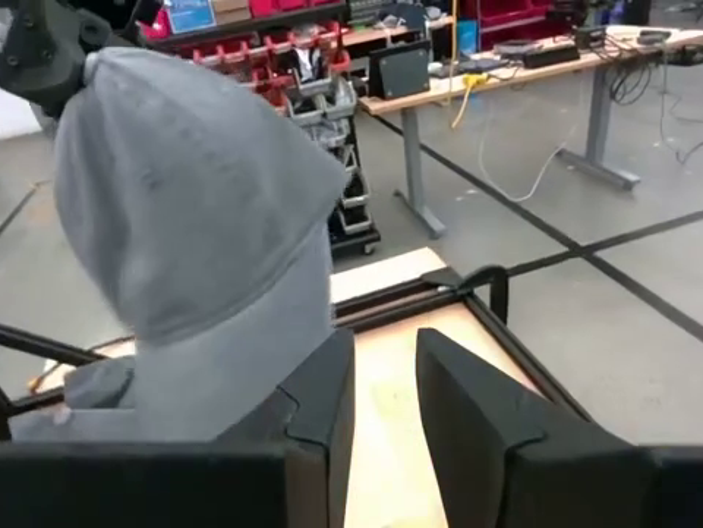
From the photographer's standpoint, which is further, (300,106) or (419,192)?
(419,192)

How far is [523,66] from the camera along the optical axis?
251.4cm

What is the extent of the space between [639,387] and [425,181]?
6.936ft

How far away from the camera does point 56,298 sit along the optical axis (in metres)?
2.693

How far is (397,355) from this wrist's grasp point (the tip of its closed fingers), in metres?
0.631

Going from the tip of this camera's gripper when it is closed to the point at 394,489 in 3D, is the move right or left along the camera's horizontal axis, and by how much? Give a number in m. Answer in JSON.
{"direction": "right", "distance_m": 0.042}

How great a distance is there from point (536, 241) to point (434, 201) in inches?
31.46

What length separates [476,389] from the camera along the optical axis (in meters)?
0.074

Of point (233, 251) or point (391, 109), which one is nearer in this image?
point (233, 251)

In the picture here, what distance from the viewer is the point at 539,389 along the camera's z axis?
24.78 inches

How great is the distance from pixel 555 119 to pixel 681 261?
7.173 feet

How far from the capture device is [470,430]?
0.239 feet

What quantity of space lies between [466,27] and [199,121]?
5443mm

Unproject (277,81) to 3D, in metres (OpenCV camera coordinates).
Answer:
(-0.358, -0.876, 2.262)

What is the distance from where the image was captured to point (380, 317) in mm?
790

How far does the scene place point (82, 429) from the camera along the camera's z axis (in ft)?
1.352

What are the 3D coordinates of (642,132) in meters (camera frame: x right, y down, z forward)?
(2.128, -0.961, 3.520)

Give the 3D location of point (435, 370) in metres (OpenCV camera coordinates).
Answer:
(0.016, 0.020, 0.089)

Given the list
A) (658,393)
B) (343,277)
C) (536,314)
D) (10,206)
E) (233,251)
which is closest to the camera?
(233,251)

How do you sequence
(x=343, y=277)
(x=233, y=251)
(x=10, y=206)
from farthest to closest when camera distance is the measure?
(x=10, y=206) > (x=343, y=277) > (x=233, y=251)

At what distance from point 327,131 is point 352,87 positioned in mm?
270

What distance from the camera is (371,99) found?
2.466 m

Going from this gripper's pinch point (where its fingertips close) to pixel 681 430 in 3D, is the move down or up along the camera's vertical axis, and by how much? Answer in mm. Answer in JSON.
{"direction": "down", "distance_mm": 500}

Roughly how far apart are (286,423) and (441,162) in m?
3.778

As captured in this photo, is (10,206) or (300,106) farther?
(10,206)

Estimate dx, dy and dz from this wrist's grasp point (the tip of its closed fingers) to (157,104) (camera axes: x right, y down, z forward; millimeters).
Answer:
(-100, -96, 115)

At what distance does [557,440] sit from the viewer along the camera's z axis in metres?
0.059
